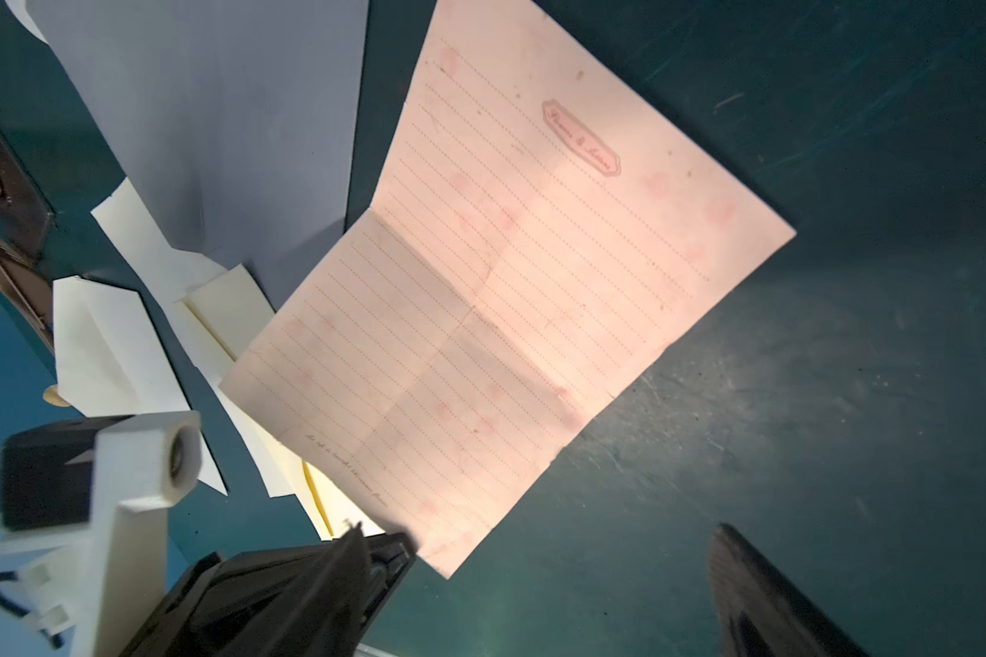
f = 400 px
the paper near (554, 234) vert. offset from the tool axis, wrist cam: Up 5 centimetres
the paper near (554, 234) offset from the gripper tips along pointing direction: 9 centimetres
